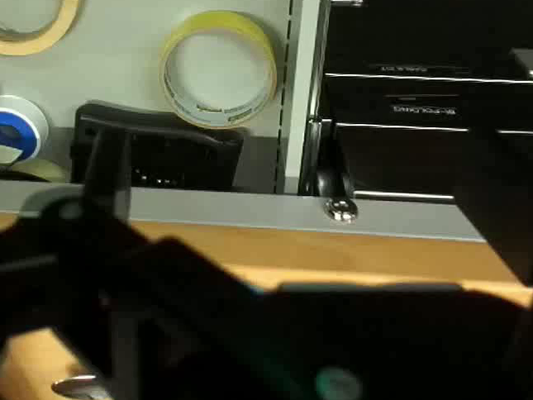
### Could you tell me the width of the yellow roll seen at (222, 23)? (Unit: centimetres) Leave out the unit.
8.9

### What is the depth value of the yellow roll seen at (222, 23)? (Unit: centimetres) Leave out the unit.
42.8

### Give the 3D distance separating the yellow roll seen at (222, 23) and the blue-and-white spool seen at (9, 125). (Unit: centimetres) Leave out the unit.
20.1

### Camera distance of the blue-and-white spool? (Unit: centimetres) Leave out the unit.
50.2

